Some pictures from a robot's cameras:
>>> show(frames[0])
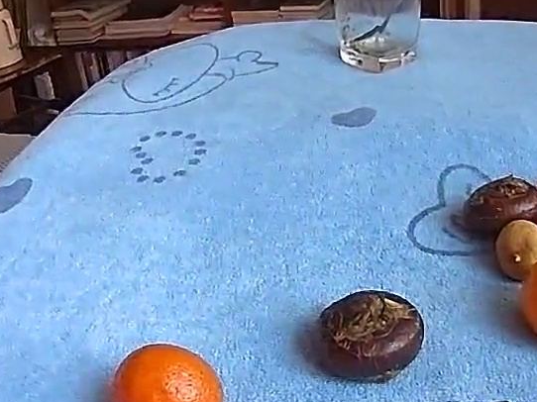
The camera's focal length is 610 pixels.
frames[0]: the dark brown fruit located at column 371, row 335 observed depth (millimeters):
225
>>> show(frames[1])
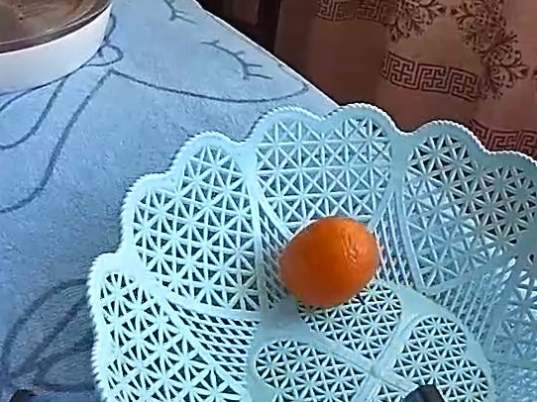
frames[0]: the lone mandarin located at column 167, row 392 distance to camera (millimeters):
203
